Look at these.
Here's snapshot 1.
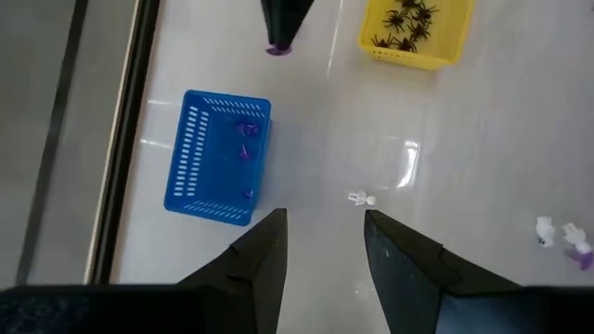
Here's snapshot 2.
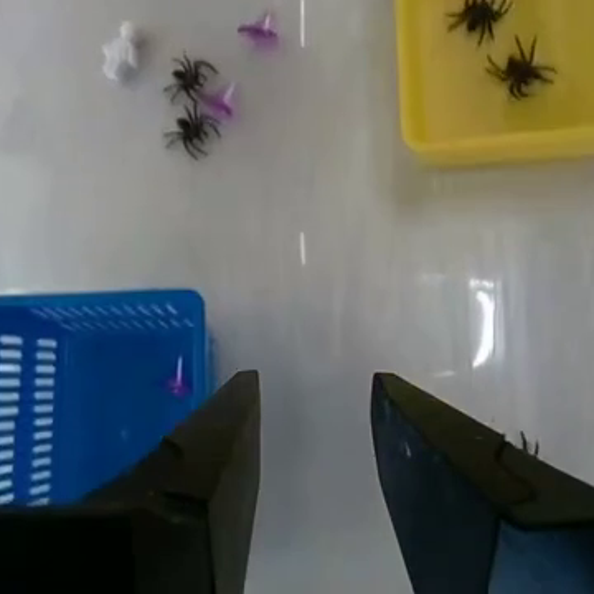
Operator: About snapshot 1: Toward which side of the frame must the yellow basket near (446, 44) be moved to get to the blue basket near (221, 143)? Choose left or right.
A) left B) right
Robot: A) left
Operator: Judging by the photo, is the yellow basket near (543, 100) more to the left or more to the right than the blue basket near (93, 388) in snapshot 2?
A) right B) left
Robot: A) right
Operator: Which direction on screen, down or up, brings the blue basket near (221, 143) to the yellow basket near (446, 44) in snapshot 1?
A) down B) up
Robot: B) up
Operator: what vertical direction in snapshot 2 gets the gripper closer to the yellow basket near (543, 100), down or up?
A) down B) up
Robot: B) up
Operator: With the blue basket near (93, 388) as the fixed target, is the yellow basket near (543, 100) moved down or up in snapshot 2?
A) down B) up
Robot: A) down
